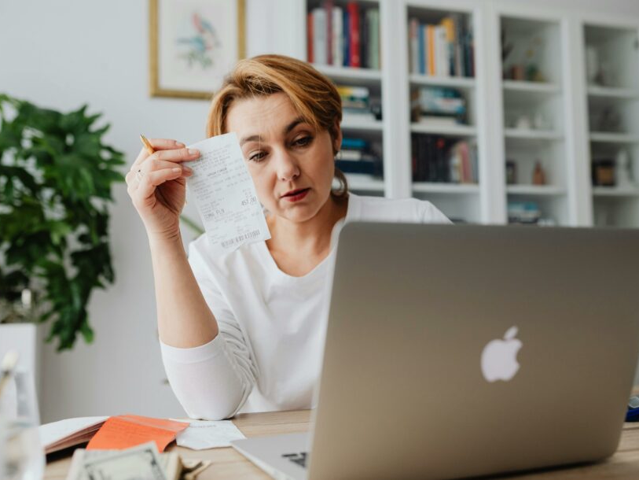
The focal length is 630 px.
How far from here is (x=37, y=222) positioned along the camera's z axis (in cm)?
234

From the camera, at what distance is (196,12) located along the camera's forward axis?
9.45 ft

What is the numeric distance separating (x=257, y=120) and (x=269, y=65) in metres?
0.13

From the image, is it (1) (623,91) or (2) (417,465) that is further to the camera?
(1) (623,91)

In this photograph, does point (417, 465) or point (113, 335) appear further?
point (113, 335)

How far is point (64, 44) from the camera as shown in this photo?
2709 mm

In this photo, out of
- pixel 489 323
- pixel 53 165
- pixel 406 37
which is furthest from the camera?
pixel 406 37

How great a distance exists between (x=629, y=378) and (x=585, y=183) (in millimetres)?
2538

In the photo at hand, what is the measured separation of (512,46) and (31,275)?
2414mm

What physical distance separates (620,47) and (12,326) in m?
3.06

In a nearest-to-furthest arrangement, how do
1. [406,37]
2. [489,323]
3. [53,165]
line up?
[489,323]
[53,165]
[406,37]

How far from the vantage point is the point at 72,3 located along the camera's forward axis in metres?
2.73

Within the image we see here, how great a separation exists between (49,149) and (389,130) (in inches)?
53.9

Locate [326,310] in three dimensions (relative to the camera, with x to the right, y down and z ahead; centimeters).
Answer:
(1, 6, 52)

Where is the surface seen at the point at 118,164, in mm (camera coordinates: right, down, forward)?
(-766, -286, 2393)

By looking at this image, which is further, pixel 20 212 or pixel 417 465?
pixel 20 212

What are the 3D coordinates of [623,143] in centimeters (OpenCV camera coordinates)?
(153, -48, 317)

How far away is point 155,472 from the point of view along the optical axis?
2.07ft

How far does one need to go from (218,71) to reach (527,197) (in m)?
1.59

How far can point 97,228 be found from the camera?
2.48 m

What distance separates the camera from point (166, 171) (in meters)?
1.04

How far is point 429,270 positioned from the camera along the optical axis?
21.7 inches

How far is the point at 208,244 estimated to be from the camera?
4.41 ft
